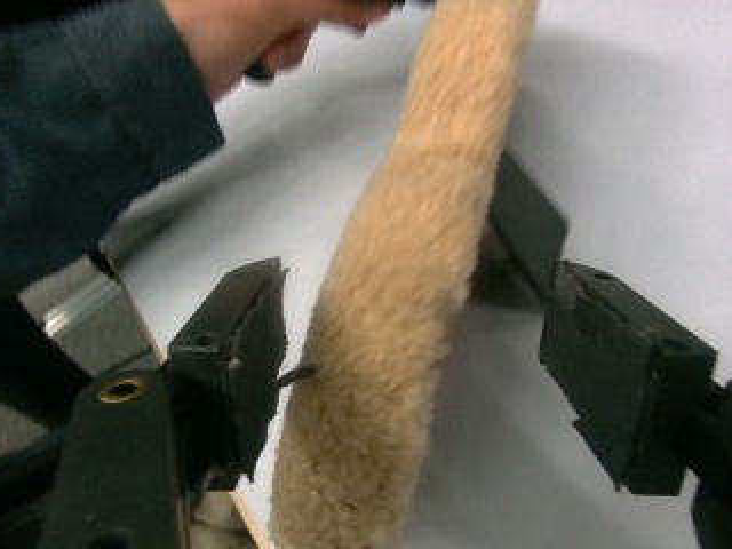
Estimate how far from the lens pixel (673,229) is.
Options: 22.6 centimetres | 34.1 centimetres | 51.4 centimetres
22.6 centimetres
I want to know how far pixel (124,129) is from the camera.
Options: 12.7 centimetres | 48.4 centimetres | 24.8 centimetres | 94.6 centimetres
24.8 centimetres
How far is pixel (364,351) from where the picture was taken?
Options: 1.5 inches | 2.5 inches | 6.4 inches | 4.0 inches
4.0 inches
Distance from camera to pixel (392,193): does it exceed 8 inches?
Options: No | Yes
No
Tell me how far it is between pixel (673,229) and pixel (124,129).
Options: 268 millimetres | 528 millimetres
268 millimetres
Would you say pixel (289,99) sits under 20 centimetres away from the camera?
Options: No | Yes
No
